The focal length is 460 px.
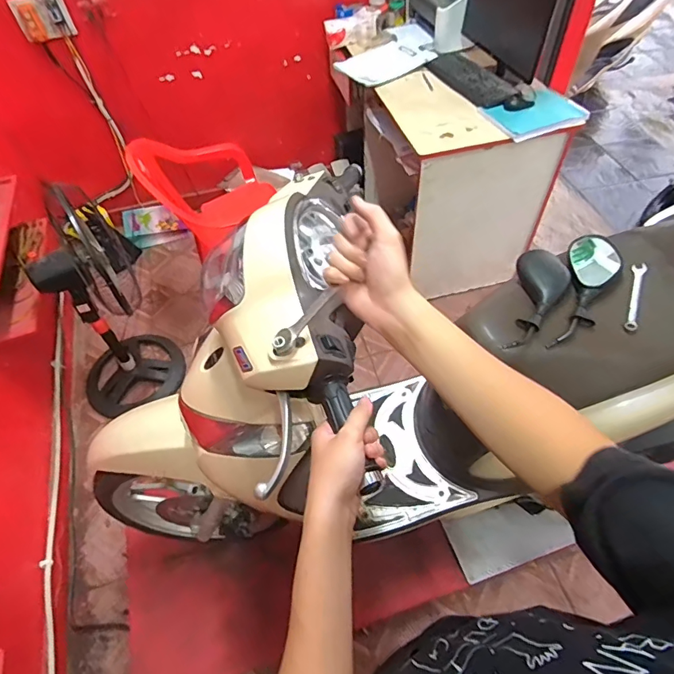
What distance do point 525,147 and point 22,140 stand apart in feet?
6.393

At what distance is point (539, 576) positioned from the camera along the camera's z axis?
1353mm

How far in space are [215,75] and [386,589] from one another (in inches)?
82.66

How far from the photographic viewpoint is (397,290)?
0.451 meters

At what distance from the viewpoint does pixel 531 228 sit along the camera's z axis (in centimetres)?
174.3

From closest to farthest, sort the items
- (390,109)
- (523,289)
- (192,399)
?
(192,399) → (523,289) → (390,109)

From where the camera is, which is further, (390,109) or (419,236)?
(419,236)

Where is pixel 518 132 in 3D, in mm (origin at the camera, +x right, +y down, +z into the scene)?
(556, -628, 1399)

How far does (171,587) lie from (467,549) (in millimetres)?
833

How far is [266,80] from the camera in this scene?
2058 millimetres

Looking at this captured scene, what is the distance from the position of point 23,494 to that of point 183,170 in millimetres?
1522

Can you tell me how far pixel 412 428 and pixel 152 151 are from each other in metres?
1.252

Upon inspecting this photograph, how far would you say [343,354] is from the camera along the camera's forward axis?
0.514m

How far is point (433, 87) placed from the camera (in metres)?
1.634

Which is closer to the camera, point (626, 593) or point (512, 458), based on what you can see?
point (626, 593)

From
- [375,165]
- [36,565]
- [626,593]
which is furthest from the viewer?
[375,165]

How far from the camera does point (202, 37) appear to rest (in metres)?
1.874

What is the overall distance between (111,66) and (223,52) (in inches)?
17.79

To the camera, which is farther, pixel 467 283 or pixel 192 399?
pixel 467 283

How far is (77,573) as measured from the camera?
4.644 feet

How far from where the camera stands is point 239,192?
1787mm

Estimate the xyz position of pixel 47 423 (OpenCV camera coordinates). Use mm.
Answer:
(-995, 299, 1569)

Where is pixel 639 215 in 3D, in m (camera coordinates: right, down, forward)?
(1.534, -0.615, 2.308)
